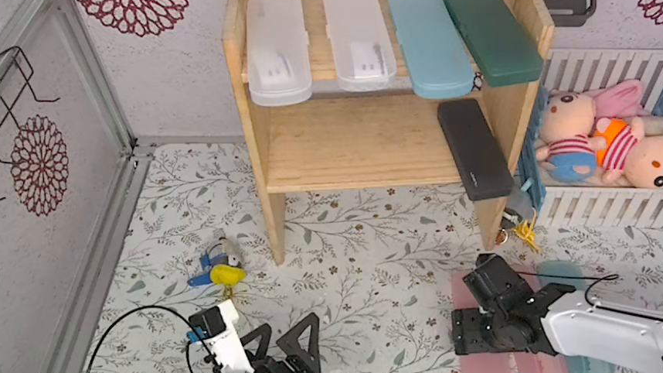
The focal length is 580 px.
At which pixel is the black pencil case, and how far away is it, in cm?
(480, 163), 89.0 cm
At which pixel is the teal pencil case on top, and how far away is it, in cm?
(438, 60), 70.8 cm
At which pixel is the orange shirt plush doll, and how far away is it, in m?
(625, 154), 1.052 m
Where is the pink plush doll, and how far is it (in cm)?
(572, 142), 106.0 cm
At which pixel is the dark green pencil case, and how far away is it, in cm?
(504, 55), 72.0 cm
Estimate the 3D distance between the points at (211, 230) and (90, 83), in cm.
38.4
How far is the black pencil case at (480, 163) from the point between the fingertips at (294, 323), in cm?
37.0
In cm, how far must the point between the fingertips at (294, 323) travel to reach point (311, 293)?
23.7
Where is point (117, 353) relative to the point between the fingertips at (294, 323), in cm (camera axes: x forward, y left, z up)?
16.5, 31.0, -8.5
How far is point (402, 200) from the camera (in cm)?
114.2
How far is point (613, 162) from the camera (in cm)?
106.7
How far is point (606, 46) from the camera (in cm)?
112.6
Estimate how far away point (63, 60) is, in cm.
106.2
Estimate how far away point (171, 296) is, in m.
1.00
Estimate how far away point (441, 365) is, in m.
0.92
